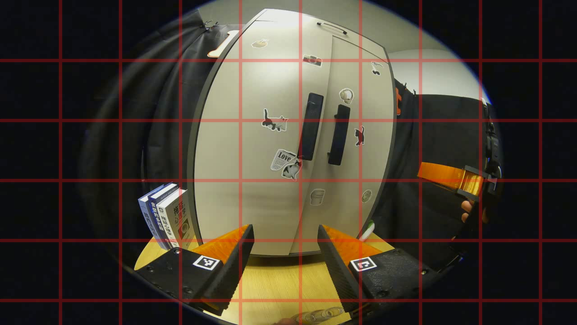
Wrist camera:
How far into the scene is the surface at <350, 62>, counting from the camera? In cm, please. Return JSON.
{"answer_cm": 25.4}

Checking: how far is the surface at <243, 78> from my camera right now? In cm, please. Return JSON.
{"answer_cm": 23.0}

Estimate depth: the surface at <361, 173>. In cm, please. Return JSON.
{"answer_cm": 32.6}

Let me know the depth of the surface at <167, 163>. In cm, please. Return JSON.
{"answer_cm": 52.0}

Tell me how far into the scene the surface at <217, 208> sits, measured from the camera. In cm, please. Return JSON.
{"answer_cm": 28.0}

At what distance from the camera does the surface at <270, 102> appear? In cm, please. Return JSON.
{"answer_cm": 25.1}

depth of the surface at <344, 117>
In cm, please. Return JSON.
{"answer_cm": 26.7}

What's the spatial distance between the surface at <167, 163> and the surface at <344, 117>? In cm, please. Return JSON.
{"answer_cm": 75.4}

